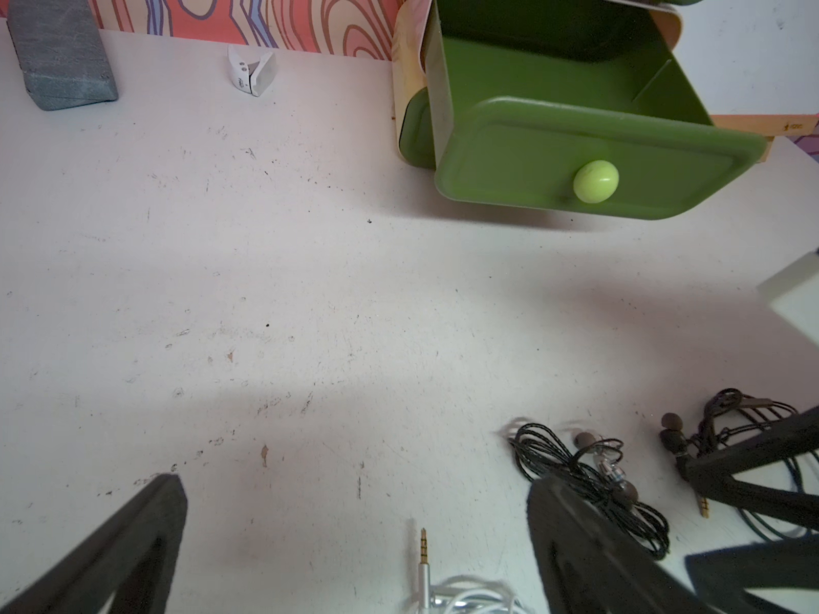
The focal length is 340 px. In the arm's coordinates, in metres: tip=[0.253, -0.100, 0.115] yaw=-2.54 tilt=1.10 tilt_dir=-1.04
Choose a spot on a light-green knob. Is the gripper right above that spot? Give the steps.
Light-green knob: at (596, 182)
Spot straight below the gripper: (334, 529)
Gap right in the image ≈ 0.144 m
Gap up in the image ≈ 0.164 m
Image right, in the arm's axes = (cos(yaw), sin(yaw)) = (cos(-2.54), sin(-2.54)) = (-0.824, -0.566)
Image up, in the arm's axes = (-sin(yaw), cos(yaw)) = (0.566, -0.824)
Move = gap right * image right + gap up * image up = 0.144 * (-0.824, -0.566) + 0.164 * (0.566, -0.824) = (-0.026, -0.217) m
Goal = tip + move = (0.253, -0.100) + (-0.026, -0.217) = (0.227, -0.317) m
Length of the move = sqrt((-0.026)^2 + (-0.217)^2) = 0.219 m
Lined up (within 0.02 m)? 0.219 >= 0.02, so no
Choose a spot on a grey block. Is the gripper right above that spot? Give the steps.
Grey block: at (62, 58)
Spot straight below the gripper: (334, 529)
Gap right in the image ≈ -0.270 m
Gap up in the image ≈ 0.338 m
Image right, in the arm's axes = (cos(yaw), sin(yaw)) = (cos(-2.54), sin(-2.54)) = (-0.824, -0.566)
Image up, in the arm's axes = (-sin(yaw), cos(yaw)) = (0.566, -0.824)
Move = gap right * image right + gap up * image up = -0.270 * (-0.824, -0.566) + 0.338 * (0.566, -0.824) = (0.414, -0.126) m
Goal = tip + move = (0.253, -0.100) + (0.414, -0.126) = (0.667, -0.226) m
Length of the move = sqrt(0.414^2 + (-0.126)^2) = 0.433 m
Lined up (within 0.02 m)? 0.433 >= 0.02, so no
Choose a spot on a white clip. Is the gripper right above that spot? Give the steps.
White clip: at (251, 72)
Spot straight below the gripper: (334, 529)
Gap right in the image ≈ -0.112 m
Gap up in the image ≈ 0.391 m
Image right, in the arm's axes = (cos(yaw), sin(yaw)) = (cos(-2.54), sin(-2.54)) = (-0.824, -0.566)
Image up, in the arm's axes = (-sin(yaw), cos(yaw)) = (0.566, -0.824)
Move = gap right * image right + gap up * image up = -0.112 * (-0.824, -0.566) + 0.391 * (0.566, -0.824) = (0.314, -0.259) m
Goal = tip + move = (0.253, -0.100) + (0.314, -0.259) = (0.567, -0.359) m
Length of the move = sqrt(0.314^2 + (-0.259)^2) = 0.407 m
Lined up (within 0.02 m)? 0.407 >= 0.02, so no
